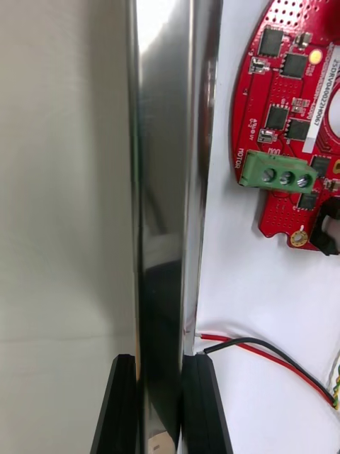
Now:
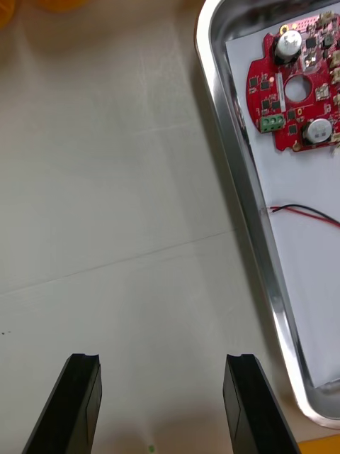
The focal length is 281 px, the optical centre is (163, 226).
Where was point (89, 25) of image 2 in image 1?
out of view
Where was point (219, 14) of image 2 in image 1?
out of view
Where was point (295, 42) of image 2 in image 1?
out of view
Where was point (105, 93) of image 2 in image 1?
out of view
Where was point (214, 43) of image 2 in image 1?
out of view
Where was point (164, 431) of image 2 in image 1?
out of view
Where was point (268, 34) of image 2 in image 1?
out of view
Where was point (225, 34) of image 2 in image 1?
out of view
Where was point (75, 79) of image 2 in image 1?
out of view
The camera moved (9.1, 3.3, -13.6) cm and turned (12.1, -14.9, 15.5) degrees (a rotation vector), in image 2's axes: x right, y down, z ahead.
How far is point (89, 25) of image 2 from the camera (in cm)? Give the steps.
Match in image 1: out of view, so can't triangulate
Depth by eye ≈ 21.2 cm
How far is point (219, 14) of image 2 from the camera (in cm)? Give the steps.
Match in image 1: out of view, so can't triangulate
Depth by eye ≈ 18.8 cm
